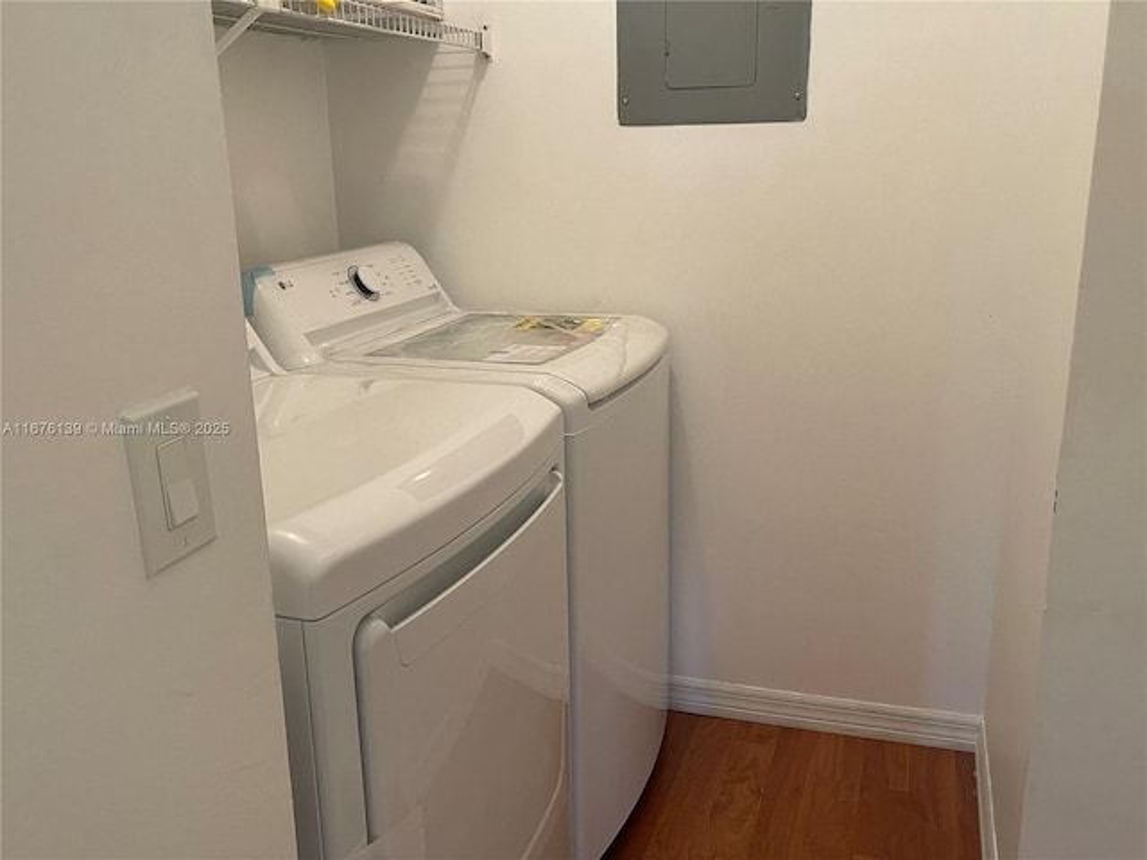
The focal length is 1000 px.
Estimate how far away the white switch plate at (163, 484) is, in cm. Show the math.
Edge pixels: (155, 400), (182, 560)
Physical span ≈ 11.2 cm
Span in the image = √((182 - 155)² + (560 - 400)²) = 162 px
Depth = focal length · physical span / span in the image = 1000 · 11.2 / 162 = 69.1 cm
